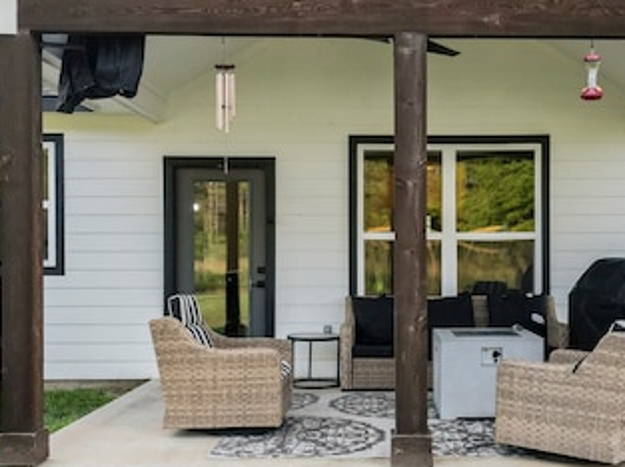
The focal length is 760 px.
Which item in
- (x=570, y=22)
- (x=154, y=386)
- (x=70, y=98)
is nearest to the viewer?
(x=570, y=22)

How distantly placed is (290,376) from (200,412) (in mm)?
800

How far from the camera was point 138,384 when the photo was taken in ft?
24.9

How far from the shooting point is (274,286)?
759cm

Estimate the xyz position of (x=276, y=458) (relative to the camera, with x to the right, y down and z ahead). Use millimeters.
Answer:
(-205, 1330, 4507)

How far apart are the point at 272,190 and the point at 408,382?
3746 mm

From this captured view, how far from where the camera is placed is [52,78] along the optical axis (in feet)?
20.4

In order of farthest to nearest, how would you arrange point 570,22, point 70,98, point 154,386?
point 154,386
point 70,98
point 570,22

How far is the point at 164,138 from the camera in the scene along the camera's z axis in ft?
25.2

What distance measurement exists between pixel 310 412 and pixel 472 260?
250 cm

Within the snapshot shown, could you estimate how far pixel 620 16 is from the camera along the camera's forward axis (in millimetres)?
4124

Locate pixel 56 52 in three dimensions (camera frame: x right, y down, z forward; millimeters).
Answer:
(-1668, -1189, 5286)

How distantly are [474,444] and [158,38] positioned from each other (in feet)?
12.8

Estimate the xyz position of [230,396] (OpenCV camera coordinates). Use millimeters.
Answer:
(-534, 1087, 5126)

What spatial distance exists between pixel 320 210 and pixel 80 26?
3.53 m

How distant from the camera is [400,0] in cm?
421

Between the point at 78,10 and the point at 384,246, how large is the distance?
3952mm

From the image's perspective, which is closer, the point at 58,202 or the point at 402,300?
the point at 402,300

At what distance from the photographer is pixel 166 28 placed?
4387 millimetres

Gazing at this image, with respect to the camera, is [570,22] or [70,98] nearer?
[570,22]

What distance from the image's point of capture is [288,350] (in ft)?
20.1

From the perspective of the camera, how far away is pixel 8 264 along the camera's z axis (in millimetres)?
4419

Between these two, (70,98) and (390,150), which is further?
(390,150)
